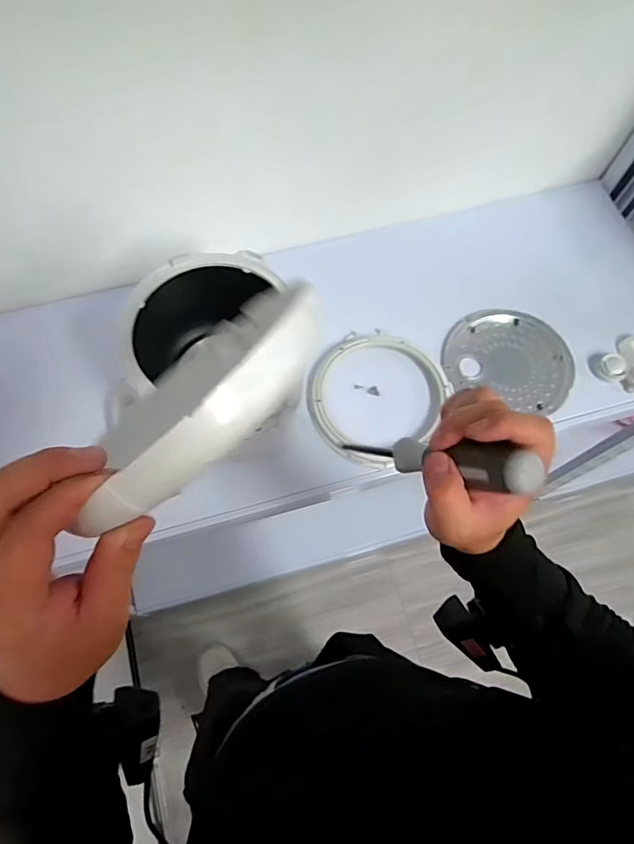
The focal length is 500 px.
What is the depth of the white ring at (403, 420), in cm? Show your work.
Edges: (316, 361), (429, 436)
Physical span parallel to the image plane ≈ 19.2 cm
Span in pixels = √((429 − 316)² + (436 − 361)²) = 136 px
Depth = focal length × physical span / span in pixels = 500 × 19.2 / 136 = 70.6 cm
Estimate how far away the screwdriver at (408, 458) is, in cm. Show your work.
Edges: (342, 449), (546, 472)
Physical span parallel to the image plane ≈ 15.0 cm
Span in pixels = √((546 − 342)² + (472 − 449)²) = 205 px
Depth = focal length × physical span / span in pixels = 500 × 15.0 / 205 = 36.6 cm
